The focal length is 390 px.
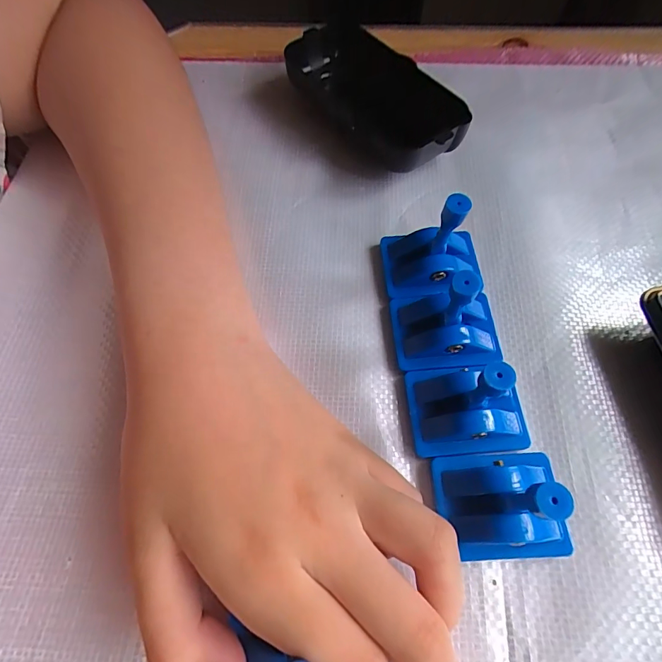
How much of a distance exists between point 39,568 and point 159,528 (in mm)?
65

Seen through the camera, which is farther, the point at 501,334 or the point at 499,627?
the point at 501,334

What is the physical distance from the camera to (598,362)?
168 millimetres

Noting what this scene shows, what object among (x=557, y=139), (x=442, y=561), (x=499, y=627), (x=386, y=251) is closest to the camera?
(x=442, y=561)

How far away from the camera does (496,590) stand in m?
0.135

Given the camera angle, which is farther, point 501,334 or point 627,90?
point 627,90

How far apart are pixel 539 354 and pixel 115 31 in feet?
0.838

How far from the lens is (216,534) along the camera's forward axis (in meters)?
0.107

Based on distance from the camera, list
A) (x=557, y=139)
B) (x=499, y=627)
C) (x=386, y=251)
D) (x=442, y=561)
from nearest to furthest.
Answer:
(x=442, y=561), (x=499, y=627), (x=386, y=251), (x=557, y=139)

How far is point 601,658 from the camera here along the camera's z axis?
126 millimetres

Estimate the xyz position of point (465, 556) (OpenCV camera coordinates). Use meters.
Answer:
(0.046, 0.076, 0.135)

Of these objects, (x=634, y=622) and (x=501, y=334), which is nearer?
(x=634, y=622)

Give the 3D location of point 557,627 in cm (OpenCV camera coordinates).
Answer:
(7.5, 9.7, 13.0)

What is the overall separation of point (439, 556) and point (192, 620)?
0.236 feet

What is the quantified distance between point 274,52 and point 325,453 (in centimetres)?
26.7

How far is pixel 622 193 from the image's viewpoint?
21.3 centimetres

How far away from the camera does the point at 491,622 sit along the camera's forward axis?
13.2 cm

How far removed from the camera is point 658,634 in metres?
0.128

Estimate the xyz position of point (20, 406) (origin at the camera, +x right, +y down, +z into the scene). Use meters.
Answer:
(-0.129, 0.031, 0.165)

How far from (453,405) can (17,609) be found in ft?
0.546

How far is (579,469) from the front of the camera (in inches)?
5.88

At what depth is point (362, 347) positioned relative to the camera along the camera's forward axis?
173mm

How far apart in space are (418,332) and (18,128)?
238 millimetres
